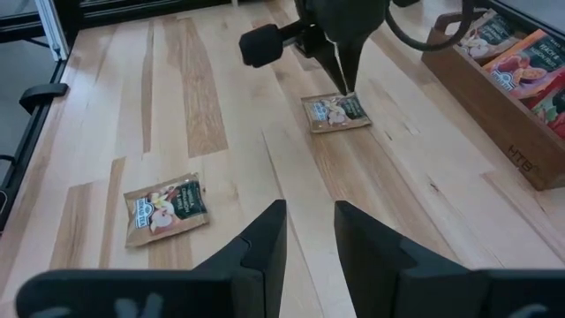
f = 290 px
How far into the scene is the surface at <8, 111>, counting from the camera? 16 inches or so.
depth of the surface at <3, 139> Around 14 inches.
What's the as-the-crow-flies distance from the surface at <420, 29> to the surface at <179, 145>? roughly 17 inches
How far away from the viewer does the surface at <318, 42> sit? Its depth is about 11 inches.
Which has the larger distance to the camera, the surface at <348, 250> or the surface at <302, 223>? It would be the surface at <302, 223>.
